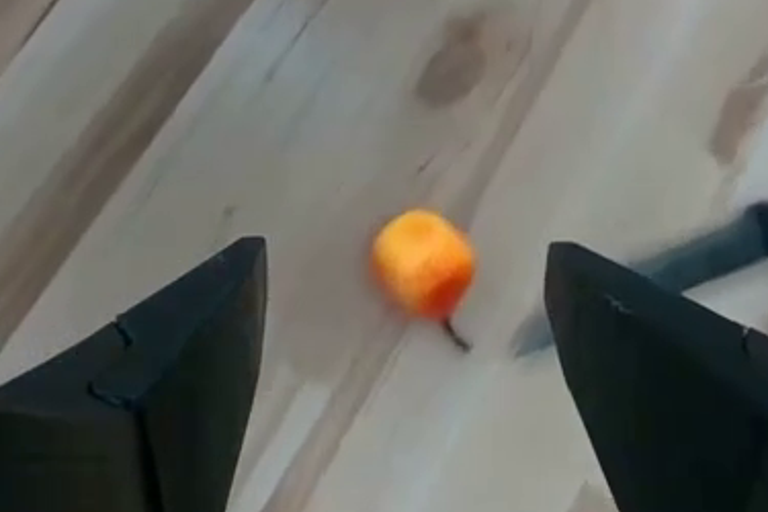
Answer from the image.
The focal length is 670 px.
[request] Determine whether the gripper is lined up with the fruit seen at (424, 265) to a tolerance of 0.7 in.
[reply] no
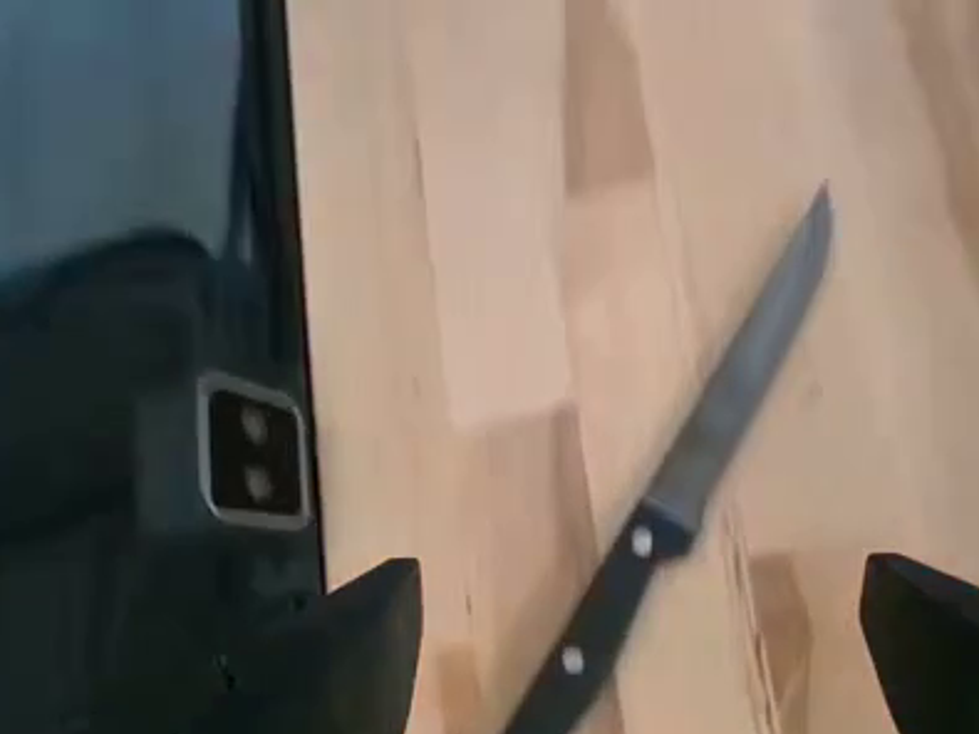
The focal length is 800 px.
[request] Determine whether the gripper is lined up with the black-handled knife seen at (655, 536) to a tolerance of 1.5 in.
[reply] no
